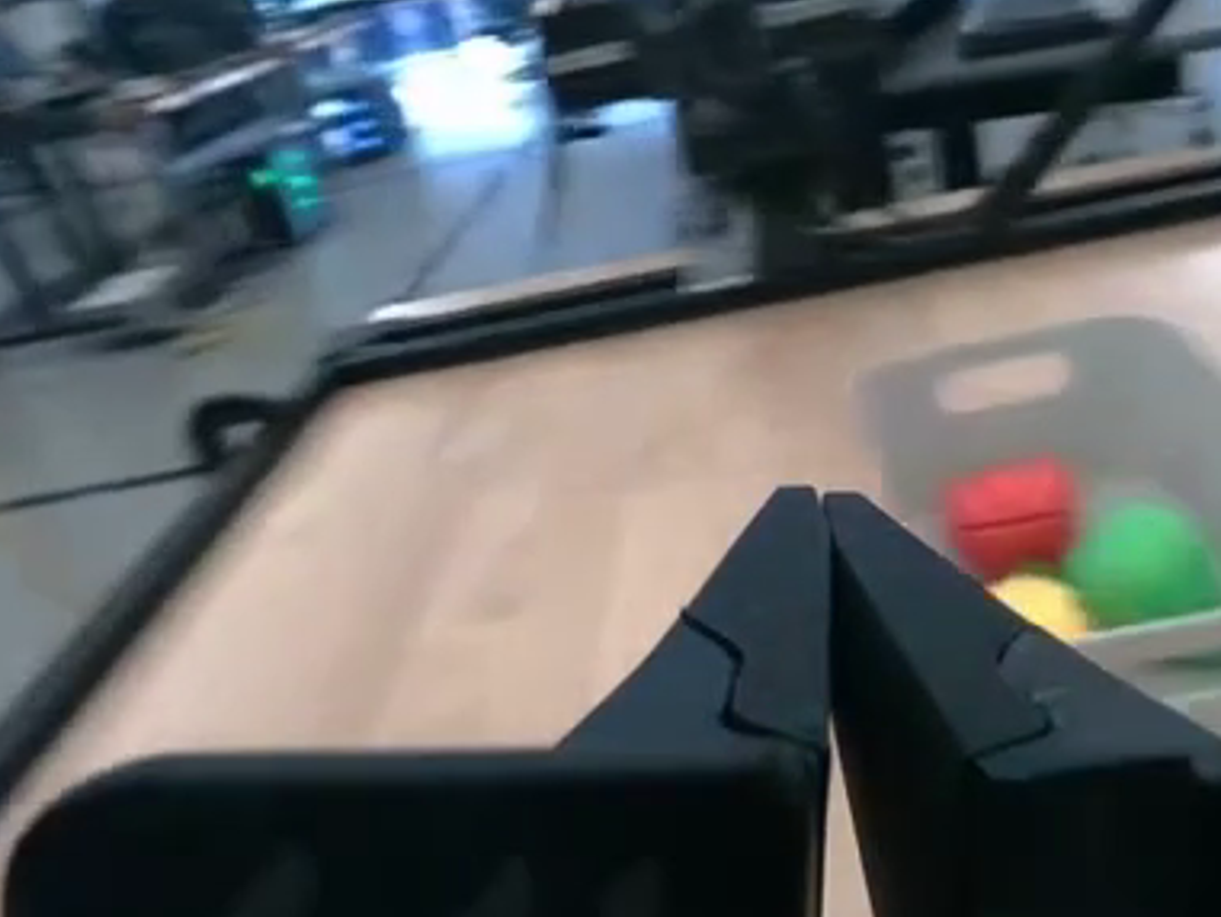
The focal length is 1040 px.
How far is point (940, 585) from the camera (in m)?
0.082
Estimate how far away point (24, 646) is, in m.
2.135
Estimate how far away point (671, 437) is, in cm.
61.0
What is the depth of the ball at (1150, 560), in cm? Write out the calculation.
Physical span ≈ 4.9 cm
Opposite edges: (1065, 576), (1210, 549)
Span in pixels = √((1210 - 1065)² + (576 - 549)²) = 147 px
Depth = focal length · physical span / span in pixels = 1040 · 4.9 / 147 = 34.7 cm
